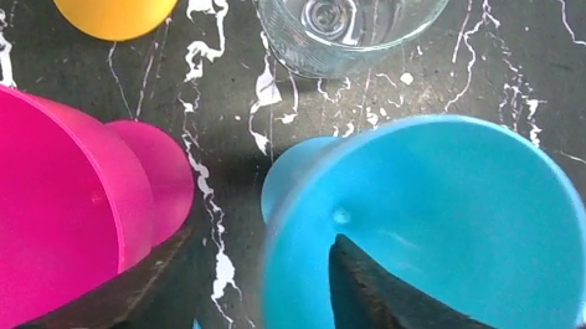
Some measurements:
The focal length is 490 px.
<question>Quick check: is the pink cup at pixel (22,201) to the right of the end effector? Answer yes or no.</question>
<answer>no</answer>
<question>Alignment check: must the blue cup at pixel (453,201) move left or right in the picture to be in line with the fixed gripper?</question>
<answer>left</answer>
